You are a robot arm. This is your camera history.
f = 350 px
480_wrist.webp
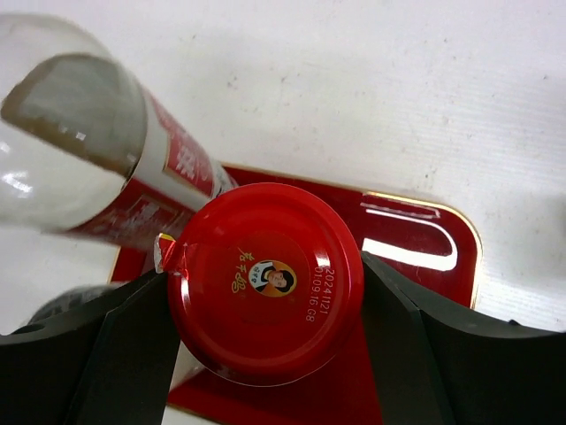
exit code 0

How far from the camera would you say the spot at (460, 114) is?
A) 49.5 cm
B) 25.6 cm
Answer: B
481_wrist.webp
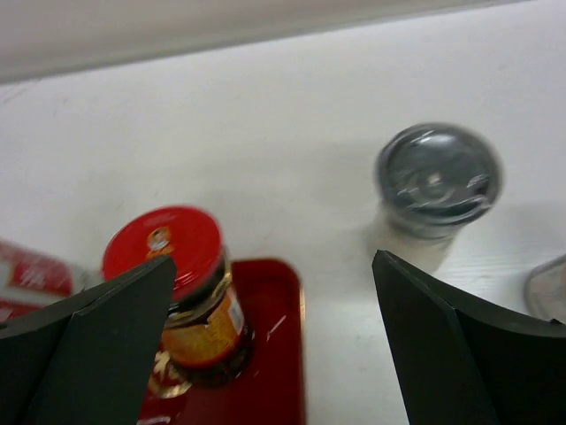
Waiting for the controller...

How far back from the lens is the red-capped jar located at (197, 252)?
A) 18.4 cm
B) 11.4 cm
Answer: A
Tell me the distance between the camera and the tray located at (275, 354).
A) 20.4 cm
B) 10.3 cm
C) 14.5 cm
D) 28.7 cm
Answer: D
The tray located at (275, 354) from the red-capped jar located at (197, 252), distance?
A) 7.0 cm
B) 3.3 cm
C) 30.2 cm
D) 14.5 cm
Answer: D
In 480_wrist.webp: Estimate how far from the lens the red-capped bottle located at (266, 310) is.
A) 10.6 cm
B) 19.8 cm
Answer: A
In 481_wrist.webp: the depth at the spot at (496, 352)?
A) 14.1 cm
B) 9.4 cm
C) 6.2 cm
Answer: C
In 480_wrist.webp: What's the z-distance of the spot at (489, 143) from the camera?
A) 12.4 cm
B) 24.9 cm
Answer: B
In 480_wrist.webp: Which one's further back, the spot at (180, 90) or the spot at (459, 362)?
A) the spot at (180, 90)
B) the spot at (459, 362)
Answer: A
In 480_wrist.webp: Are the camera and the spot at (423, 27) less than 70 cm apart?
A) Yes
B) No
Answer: A
